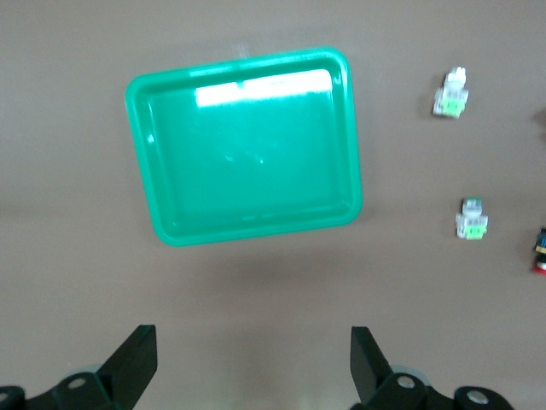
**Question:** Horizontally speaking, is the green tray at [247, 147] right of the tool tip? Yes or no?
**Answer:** no

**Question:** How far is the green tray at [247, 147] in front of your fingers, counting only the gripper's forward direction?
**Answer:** about 371 mm

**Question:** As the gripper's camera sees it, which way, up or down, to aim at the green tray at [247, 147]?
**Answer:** up

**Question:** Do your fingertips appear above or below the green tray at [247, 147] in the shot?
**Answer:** below

